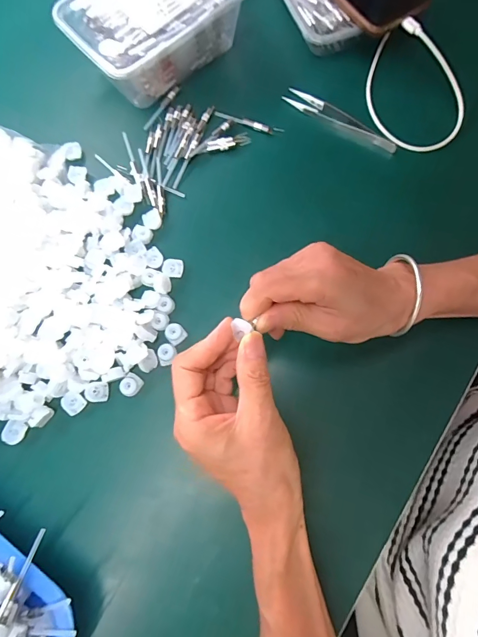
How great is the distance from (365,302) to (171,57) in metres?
0.308

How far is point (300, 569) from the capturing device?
9.34 inches

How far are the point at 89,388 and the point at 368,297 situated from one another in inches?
9.22

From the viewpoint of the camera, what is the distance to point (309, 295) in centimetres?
24.2

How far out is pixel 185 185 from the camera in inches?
14.99

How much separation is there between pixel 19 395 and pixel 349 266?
0.920 ft

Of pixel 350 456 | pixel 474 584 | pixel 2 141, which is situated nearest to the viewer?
pixel 474 584

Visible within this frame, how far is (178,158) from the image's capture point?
14.97 inches

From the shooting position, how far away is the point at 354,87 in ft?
1.328

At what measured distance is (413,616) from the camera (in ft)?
1.048

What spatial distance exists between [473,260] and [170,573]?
34.2 cm

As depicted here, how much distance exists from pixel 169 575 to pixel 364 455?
0.587ft

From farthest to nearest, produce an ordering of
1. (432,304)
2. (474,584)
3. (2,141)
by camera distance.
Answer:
(2,141)
(432,304)
(474,584)

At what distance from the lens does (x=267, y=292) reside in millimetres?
242

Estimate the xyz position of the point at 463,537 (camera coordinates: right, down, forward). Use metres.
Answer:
(0.144, 0.140, 0.247)

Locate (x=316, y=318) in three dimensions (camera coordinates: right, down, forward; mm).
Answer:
(53, 0, 264)

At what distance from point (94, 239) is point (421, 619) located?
429 millimetres

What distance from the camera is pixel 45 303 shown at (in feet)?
1.080

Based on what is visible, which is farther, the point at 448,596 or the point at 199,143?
the point at 199,143

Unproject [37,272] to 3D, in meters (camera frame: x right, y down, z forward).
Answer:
(-0.177, -0.041, 0.338)

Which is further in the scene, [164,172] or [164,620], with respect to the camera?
[164,172]

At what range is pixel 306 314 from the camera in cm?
26.4
